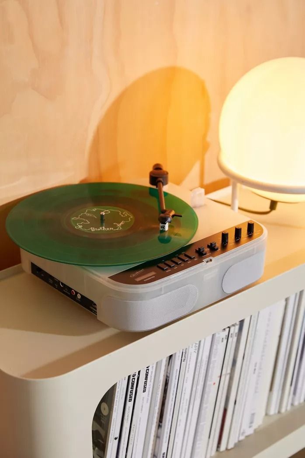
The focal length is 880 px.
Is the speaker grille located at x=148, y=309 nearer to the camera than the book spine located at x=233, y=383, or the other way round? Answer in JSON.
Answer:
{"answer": "speaker grille"}
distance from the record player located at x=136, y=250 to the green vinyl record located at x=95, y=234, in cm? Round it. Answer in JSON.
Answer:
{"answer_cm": 8}
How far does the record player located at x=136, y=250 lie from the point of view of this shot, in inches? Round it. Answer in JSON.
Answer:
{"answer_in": 51}
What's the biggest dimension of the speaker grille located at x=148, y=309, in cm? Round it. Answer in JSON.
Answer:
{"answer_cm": 14}
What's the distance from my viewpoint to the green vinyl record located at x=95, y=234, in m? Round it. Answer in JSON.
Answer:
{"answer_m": 1.34}
